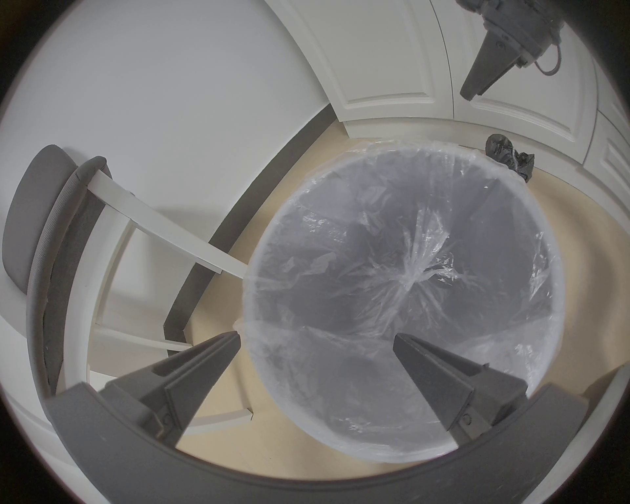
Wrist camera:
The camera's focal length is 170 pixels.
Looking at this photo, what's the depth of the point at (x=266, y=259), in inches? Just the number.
6.1

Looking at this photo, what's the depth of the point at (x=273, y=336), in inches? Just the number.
4.7

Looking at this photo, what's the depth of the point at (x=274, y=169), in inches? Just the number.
26.3

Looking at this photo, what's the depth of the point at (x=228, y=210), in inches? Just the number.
23.4

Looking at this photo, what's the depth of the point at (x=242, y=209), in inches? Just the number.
24.9

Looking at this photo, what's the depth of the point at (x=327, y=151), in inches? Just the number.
25.3

